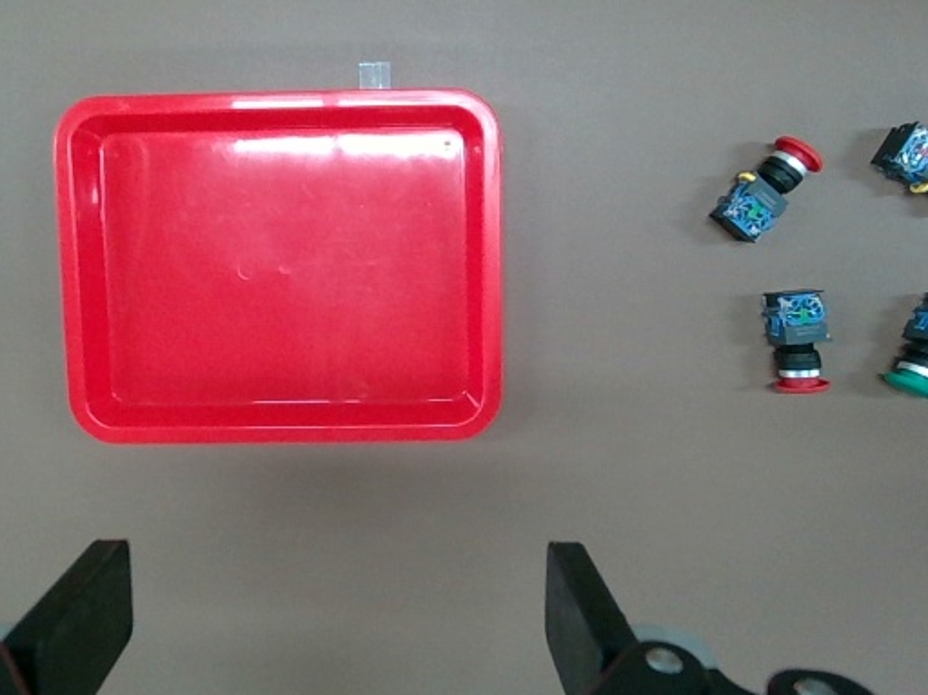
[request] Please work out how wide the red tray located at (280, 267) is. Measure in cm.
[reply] 33.0 cm
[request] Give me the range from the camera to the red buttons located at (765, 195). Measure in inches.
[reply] 20.5 in
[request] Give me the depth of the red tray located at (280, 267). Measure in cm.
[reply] 55.4 cm
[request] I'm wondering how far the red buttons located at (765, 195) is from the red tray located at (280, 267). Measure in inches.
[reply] 14.6 in
